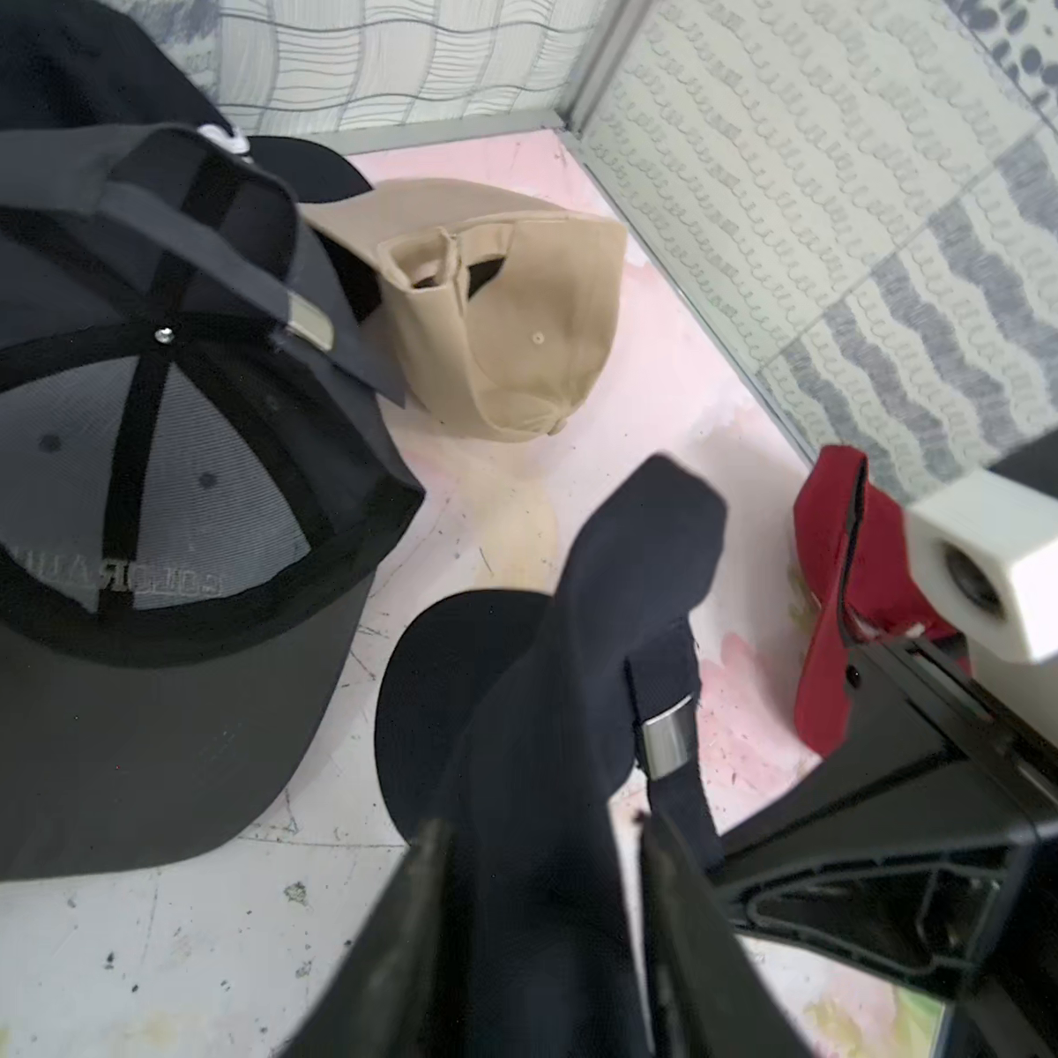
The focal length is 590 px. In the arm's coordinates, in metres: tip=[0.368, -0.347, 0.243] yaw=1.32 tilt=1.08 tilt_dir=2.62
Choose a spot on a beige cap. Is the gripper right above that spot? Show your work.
Beige cap: at (499, 310)
Where the gripper would land: (326, 881)
Offset right in the image ≈ 0.049 m
Offset up in the image ≈ 0.323 m
Image right, in the arm's axes = (cos(yaw), sin(yaw)) = (cos(1.32), sin(1.32)) = (0.248, 0.969)
Image up, in the arm's axes = (-sin(yaw), cos(yaw)) = (-0.969, 0.248)
Move = offset right * image right + offset up * image up = 0.049 * (0.248, 0.969) + 0.323 * (-0.969, 0.248) = (-0.301, 0.128) m
Target = tip + move = (0.368, -0.347) + (-0.301, 0.128) = (0.067, -0.219) m
Distance to move = sqrt((-0.301)^2 + 0.128^2) = 0.327 m
Lined up (within 0.02 m)? 0.327 >= 0.02, so no
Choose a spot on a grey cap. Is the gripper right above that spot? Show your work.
Grey cap: at (80, 460)
Where the gripper would land: (326, 881)
Offset right in the image ≈ -0.144 m
Offset up in the image ≈ 0.157 m
Image right, in the arm's axes = (cos(yaw), sin(yaw)) = (cos(1.32), sin(1.32)) = (0.248, 0.969)
Image up, in the arm's axes = (-sin(yaw), cos(yaw)) = (-0.969, 0.248)
Move = offset right * image right + offset up * image up = -0.144 * (0.248, 0.969) + 0.157 * (-0.969, 0.248) = (-0.188, -0.101) m
Target = tip + move = (0.368, -0.347) + (-0.188, -0.101) = (0.180, -0.448) m
Distance to move = sqrt((-0.188)^2 + (-0.101)^2) = 0.213 m
Lined up (within 0.02 m)? 0.213 >= 0.02, so no
